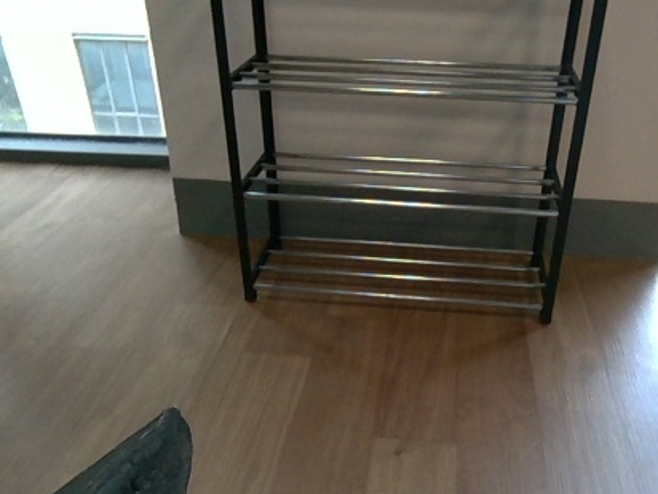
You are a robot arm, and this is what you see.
pixel (27,480) vs pixel (136,155) farther: pixel (136,155)
pixel (237,101) z distance from camera: 1196 millimetres
camera proximity pixel (16,130) vs pixel (95,490): pixel (95,490)
pixel (112,106) distance from viewpoint: 1861 millimetres
